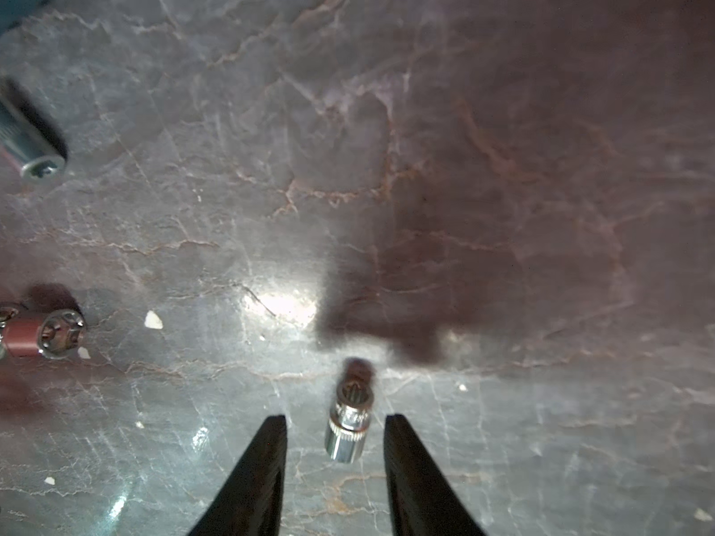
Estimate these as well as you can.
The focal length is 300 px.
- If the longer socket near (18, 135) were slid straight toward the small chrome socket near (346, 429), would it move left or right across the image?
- right
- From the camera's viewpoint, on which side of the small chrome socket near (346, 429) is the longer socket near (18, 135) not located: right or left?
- right
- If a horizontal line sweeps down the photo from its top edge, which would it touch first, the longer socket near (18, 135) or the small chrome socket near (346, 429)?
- the longer socket
